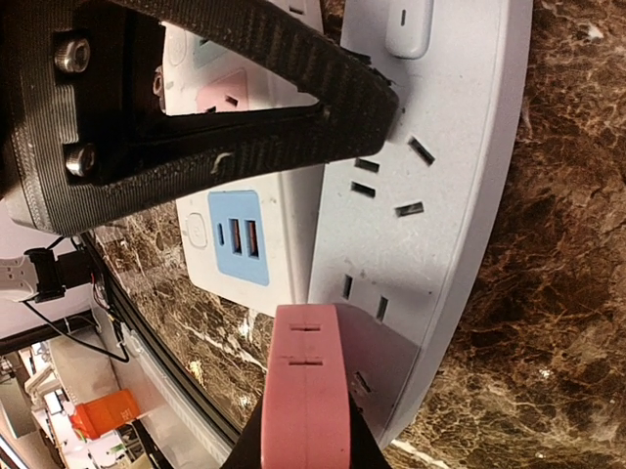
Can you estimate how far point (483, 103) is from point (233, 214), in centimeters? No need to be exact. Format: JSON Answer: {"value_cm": 9}
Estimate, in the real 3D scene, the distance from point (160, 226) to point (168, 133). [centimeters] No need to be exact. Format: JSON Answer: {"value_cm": 19}
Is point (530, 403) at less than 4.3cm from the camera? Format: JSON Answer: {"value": false}
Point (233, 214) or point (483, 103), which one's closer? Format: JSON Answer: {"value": "point (483, 103)"}
